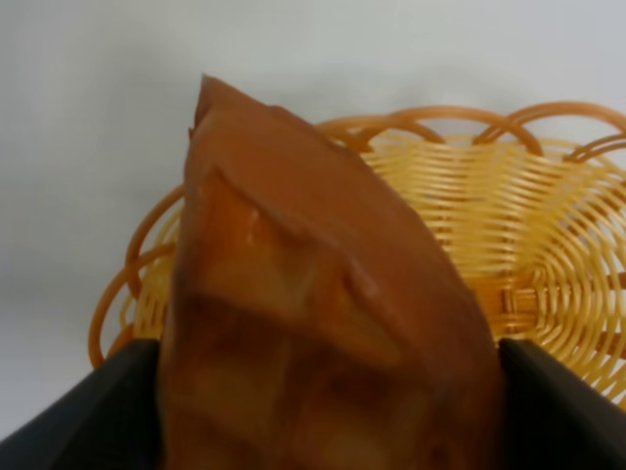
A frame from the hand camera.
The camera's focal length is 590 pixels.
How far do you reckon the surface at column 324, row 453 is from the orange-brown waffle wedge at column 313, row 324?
2.3 cm
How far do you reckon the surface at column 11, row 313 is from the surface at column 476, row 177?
14.5 cm
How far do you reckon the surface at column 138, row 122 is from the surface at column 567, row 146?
13.2 cm
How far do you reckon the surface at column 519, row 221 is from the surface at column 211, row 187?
11.0 cm
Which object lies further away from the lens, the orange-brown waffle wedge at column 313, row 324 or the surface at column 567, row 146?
the surface at column 567, row 146
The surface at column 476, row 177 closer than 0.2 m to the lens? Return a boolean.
true
